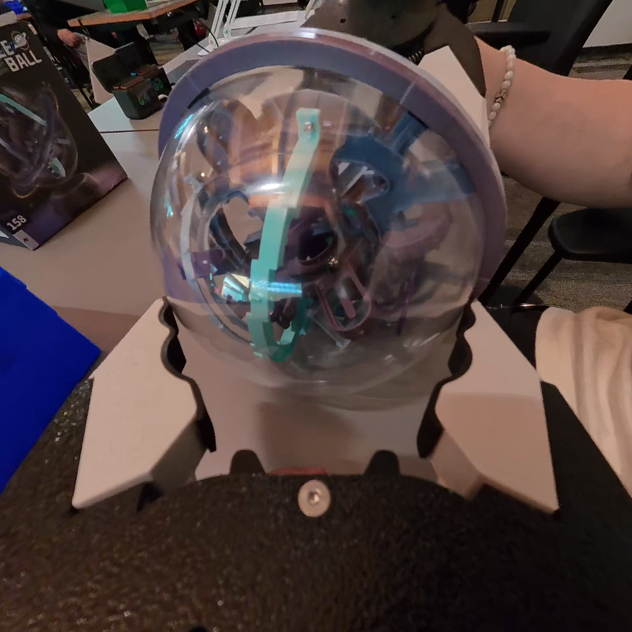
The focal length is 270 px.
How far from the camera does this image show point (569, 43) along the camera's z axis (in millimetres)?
603

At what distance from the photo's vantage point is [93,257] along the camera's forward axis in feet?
1.002

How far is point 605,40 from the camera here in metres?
2.530

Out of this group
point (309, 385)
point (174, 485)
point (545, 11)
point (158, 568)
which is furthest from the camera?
point (545, 11)

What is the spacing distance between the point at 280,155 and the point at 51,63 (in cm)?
43.1

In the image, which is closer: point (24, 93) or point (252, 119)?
point (252, 119)

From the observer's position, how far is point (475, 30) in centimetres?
54.0

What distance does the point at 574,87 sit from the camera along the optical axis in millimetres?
212

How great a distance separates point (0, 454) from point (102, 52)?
350.6 centimetres

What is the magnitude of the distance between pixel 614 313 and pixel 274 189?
386 millimetres

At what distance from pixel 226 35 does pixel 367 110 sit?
1.304 meters

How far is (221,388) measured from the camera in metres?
0.200

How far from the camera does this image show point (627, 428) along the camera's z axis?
0.652ft

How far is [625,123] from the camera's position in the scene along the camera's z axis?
212mm

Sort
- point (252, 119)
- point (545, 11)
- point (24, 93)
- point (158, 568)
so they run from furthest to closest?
point (545, 11)
point (24, 93)
point (252, 119)
point (158, 568)

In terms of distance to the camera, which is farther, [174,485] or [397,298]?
[397,298]

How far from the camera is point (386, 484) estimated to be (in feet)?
0.170

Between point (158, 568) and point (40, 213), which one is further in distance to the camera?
point (40, 213)

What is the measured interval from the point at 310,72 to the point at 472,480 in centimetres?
11.6

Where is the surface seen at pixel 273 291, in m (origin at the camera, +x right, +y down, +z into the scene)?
(-0.014, -0.008, 0.088)

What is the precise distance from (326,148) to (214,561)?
100mm

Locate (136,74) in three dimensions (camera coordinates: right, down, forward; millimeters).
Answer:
(-385, -521, 574)

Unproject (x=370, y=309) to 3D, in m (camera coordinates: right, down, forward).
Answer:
(0.020, -0.002, 0.096)
